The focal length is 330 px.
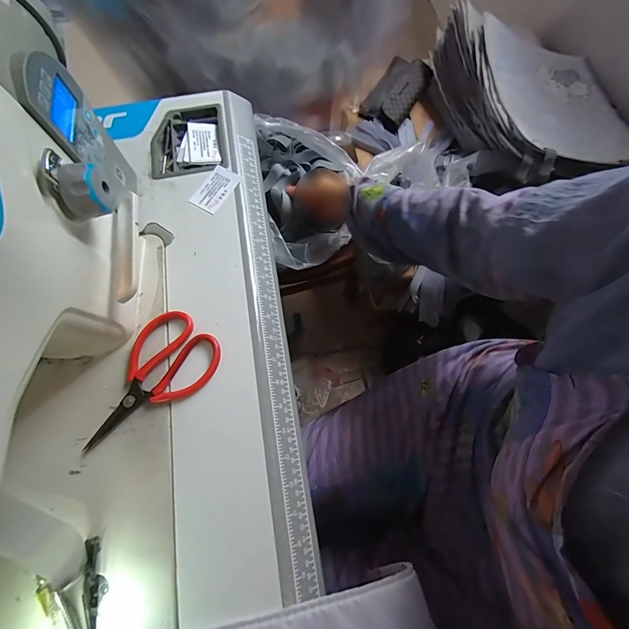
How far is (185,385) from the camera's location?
0.35 meters

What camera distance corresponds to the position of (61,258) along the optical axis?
265 millimetres

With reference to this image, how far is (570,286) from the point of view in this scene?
10.06 inches

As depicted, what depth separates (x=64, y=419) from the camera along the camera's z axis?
34.6 centimetres

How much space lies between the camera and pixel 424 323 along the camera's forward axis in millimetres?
851

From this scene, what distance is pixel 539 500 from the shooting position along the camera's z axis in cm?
23.8

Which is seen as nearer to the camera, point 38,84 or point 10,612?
point 38,84

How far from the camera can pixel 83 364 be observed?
357mm

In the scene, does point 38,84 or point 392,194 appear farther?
point 392,194

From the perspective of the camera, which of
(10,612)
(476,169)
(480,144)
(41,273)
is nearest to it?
(41,273)

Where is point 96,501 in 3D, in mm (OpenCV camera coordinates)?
(-209, 180, 321)

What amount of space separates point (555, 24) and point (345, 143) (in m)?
0.59

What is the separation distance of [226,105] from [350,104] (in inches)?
23.61

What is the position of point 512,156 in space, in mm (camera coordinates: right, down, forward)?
(422, -338, 714)

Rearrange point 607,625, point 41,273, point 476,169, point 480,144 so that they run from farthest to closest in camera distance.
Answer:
1. point 480,144
2. point 476,169
3. point 41,273
4. point 607,625

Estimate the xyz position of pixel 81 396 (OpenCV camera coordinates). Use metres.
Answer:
(-0.247, 0.086, 0.354)

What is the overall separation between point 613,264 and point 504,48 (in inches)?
35.11

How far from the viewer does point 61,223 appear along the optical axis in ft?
0.88

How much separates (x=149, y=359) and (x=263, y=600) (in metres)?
0.25

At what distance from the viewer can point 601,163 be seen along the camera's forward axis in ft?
2.27

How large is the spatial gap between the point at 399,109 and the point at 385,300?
0.53m

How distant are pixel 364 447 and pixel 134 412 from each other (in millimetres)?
302
